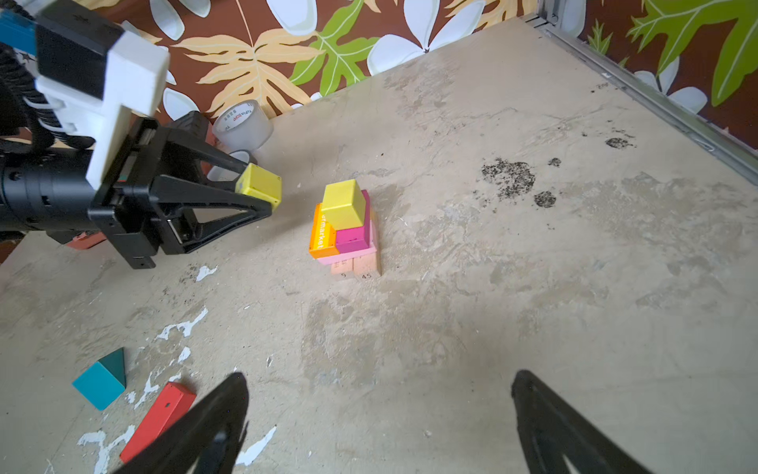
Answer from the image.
I'm trying to figure out which is farther from the gripper's fingertips, the magenta block located at (352, 236) or the yellow block located at (261, 186). Which is it? the yellow block
which is further from the gripper's fingertips, the teal wedge located at (101, 380) or the red block located at (158, 413)? give the object's name. the teal wedge
